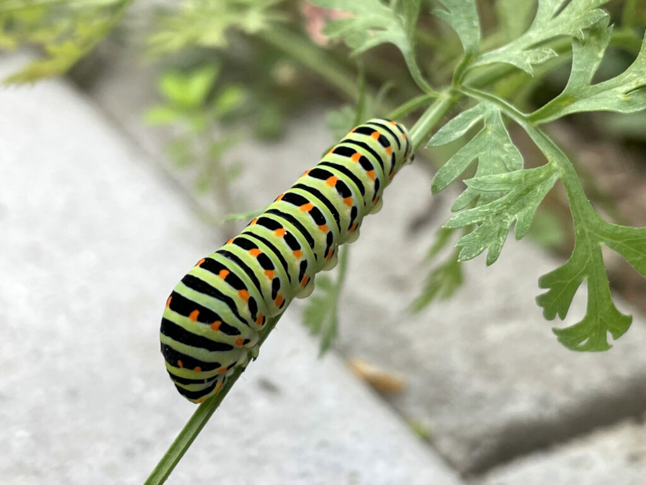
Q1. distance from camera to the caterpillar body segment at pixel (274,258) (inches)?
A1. 3.9 inches

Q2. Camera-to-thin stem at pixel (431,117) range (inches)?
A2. 4.2 inches

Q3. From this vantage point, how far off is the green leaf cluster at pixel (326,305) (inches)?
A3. 5.5 inches

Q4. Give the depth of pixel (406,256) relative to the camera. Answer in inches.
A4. 8.0 inches

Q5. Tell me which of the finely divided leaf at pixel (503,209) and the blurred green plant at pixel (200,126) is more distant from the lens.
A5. the blurred green plant

